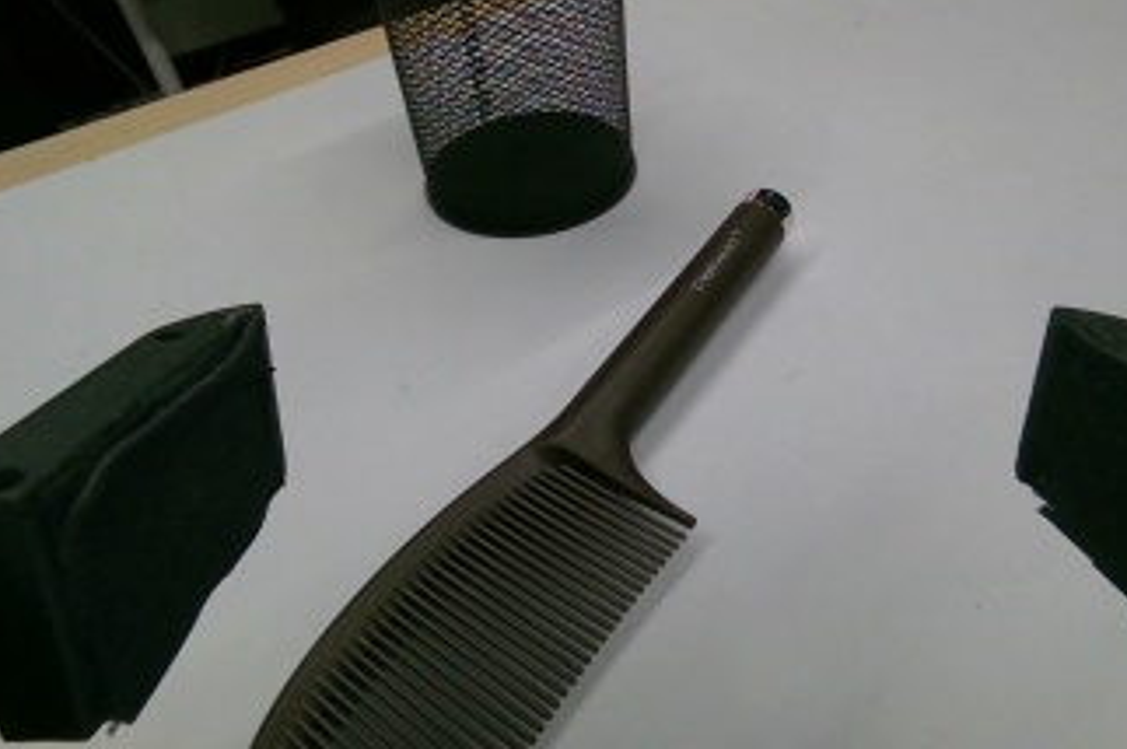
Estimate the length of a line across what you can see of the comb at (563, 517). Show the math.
Real span ≈ 4.7 cm
Edge pixels: (504, 459), (649, 601)
Span in pixels = sqrt((649 - 504)^2 + (601 - 459)^2) = 203 px
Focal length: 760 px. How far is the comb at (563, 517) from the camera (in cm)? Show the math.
Distance from the camera = focal length * real span / span in pixels = 760 * 4.7 / 203 = 17.6 cm
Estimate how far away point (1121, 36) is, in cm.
35.2
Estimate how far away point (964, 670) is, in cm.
15.1
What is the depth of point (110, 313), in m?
0.256
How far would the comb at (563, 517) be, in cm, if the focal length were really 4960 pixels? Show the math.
Distance from the camera = focal length * real span / span in pixels = 4960 * 4.7 / 203 = 114.8 cm
